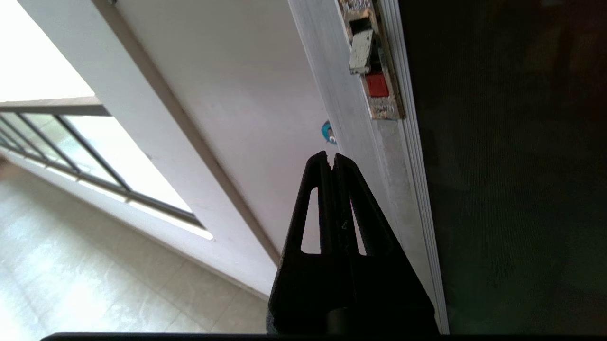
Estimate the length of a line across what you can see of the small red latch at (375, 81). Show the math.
Real span ≈ 1.6 cm
Endpoints: (374, 73), (379, 97)
Apparent span = √((379 − 374)² + (97 − 73)²) = 25 px
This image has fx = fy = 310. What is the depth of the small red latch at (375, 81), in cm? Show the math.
Depth = focal length × real span / apparent span = 310 × 1.6 / 25 = 19.8 cm
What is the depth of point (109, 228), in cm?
296.0
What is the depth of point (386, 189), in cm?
26.1
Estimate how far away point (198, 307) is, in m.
1.893
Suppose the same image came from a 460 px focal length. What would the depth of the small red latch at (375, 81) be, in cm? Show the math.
Depth = focal length × real span / apparent span = 460 × 1.6 / 25 = 29.4 cm
